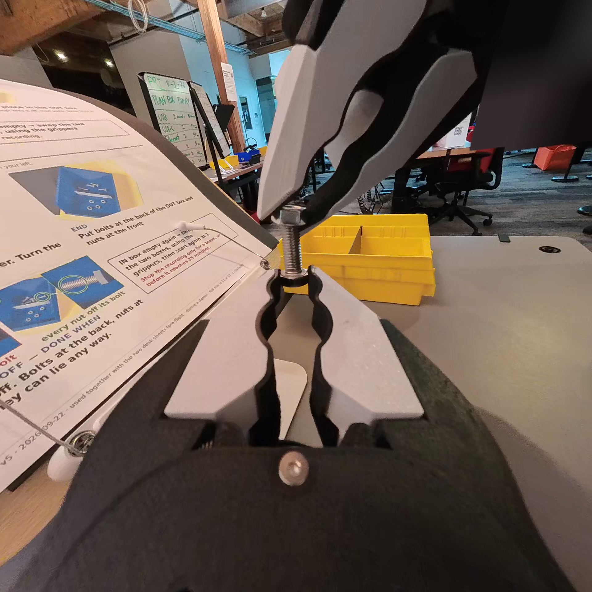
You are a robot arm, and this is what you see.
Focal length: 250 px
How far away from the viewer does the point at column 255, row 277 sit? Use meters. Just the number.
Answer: 0.244
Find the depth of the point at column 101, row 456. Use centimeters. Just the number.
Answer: 5.4
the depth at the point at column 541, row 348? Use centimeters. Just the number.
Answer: 33.8
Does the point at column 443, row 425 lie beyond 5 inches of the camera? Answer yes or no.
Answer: No
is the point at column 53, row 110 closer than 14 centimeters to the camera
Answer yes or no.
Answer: No
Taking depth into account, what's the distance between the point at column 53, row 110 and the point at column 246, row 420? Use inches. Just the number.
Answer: 14.1
